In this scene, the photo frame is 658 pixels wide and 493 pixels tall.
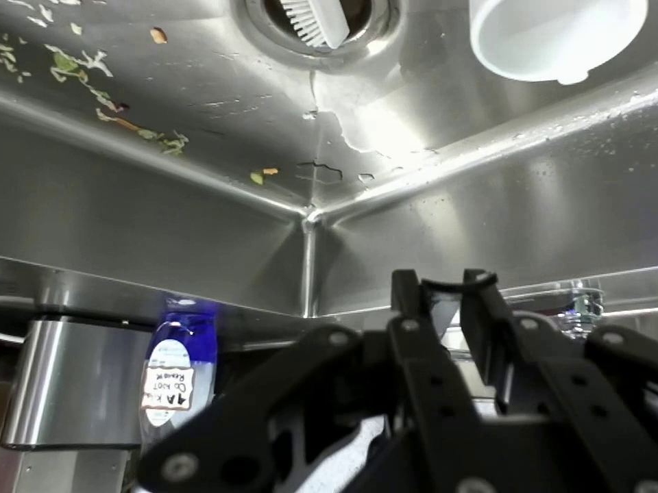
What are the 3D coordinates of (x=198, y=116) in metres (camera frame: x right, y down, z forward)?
(-0.139, -0.139, 0.544)

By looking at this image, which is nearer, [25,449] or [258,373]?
[258,373]

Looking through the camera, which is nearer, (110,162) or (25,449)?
(110,162)

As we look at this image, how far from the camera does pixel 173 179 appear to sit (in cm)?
63.7

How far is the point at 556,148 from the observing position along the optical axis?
1.645ft

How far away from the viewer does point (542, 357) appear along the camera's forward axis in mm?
107

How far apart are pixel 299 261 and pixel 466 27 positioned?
43.0 centimetres

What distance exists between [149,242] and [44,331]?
298mm

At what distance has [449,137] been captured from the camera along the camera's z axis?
21.68 inches

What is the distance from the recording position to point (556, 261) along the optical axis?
47.7cm

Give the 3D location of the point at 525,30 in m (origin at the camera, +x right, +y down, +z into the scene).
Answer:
(0.108, -0.119, 0.272)

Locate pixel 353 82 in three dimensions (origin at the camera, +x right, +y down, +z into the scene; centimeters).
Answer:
(2.3, -15.5, 47.5)

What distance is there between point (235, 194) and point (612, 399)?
0.631 metres

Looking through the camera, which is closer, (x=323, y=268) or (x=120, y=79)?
(x=120, y=79)

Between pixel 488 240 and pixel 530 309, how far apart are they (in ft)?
0.279

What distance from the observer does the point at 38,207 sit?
53.1cm

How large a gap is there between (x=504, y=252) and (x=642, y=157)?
15.2 cm

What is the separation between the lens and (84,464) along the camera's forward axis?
2.558 feet

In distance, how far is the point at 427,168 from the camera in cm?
61.1

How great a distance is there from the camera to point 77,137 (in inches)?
22.15

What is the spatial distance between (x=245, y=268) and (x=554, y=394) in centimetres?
61.2

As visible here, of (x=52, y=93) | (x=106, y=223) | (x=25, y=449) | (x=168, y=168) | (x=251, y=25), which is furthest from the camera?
(x=25, y=449)

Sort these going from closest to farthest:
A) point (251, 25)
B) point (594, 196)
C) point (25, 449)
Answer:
point (251, 25), point (594, 196), point (25, 449)
